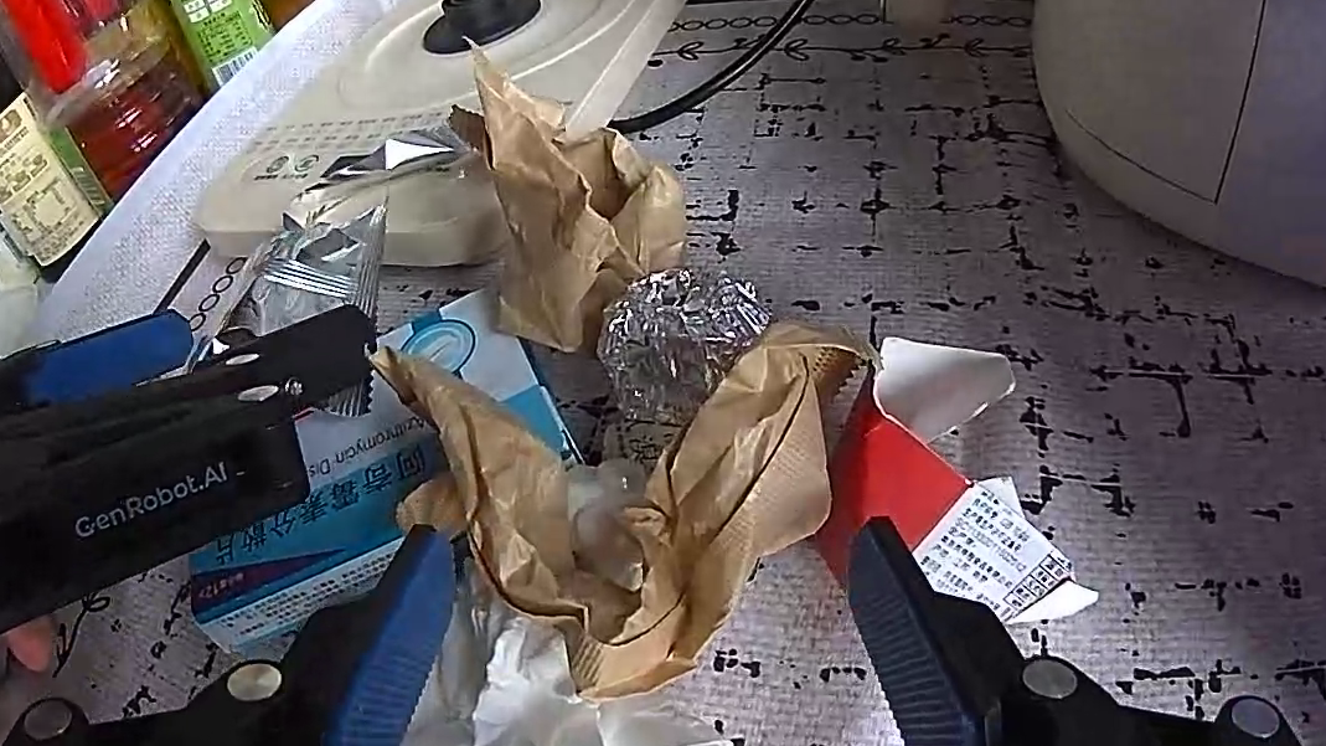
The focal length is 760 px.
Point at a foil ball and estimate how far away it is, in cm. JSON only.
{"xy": [680, 327], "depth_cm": 16.4}
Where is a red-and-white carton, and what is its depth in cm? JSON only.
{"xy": [909, 476], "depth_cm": 12.9}
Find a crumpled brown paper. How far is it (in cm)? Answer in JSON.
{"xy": [686, 525], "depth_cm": 12.8}
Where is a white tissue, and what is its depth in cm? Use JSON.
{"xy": [574, 736], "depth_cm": 12.7}
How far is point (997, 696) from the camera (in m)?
0.073
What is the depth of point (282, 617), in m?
0.161
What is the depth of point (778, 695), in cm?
14.0
